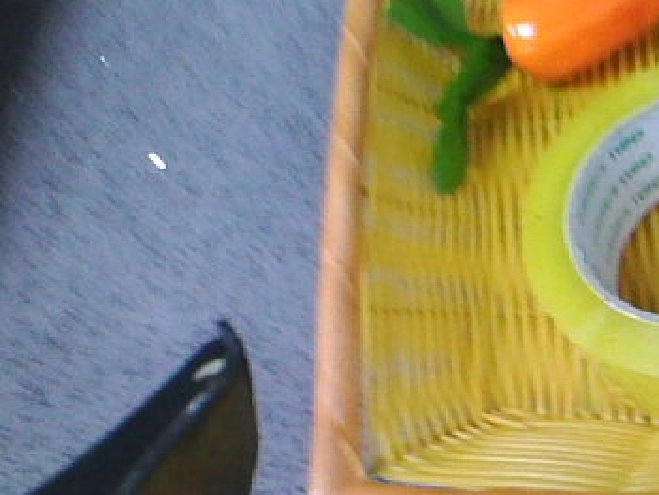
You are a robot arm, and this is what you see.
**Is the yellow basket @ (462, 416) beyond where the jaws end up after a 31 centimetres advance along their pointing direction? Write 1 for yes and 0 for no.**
0

